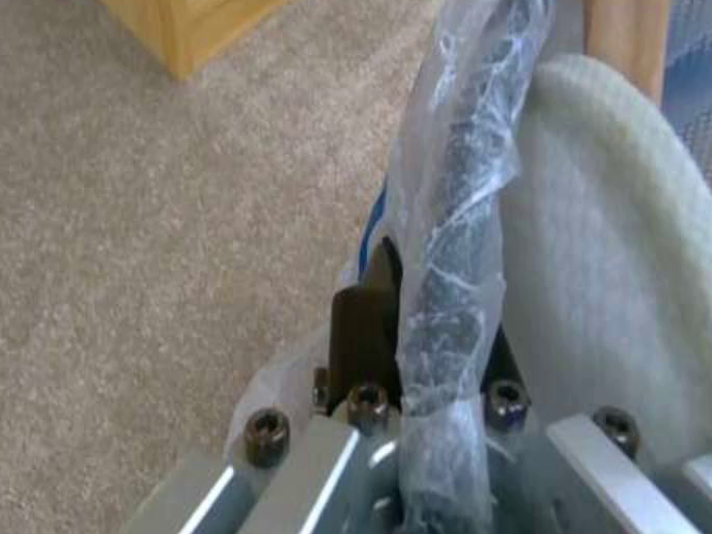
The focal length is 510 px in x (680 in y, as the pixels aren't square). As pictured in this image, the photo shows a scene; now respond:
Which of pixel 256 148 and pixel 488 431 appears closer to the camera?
pixel 488 431

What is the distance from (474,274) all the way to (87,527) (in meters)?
0.300

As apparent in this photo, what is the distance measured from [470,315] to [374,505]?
0.109 feet

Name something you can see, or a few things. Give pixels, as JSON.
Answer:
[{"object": "white slipper", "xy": [627, 249]}]

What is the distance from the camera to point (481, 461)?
0.309ft

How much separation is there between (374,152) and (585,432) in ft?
1.320

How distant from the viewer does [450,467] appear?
0.304 ft

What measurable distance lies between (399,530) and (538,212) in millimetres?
62

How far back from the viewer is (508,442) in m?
0.098

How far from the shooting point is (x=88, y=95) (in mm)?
450

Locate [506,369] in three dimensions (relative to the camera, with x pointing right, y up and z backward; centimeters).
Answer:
(3.3, -1.7, -11.1)

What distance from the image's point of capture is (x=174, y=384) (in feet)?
1.154

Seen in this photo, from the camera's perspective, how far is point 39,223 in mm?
389

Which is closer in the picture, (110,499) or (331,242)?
(110,499)

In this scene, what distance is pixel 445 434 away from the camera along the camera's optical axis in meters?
0.094

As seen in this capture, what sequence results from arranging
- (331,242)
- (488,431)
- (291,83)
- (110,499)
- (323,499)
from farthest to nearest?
1. (291,83)
2. (331,242)
3. (110,499)
4. (488,431)
5. (323,499)

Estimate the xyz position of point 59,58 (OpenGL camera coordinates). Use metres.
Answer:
(-0.270, 0.142, -0.464)

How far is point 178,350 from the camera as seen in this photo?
0.362 m
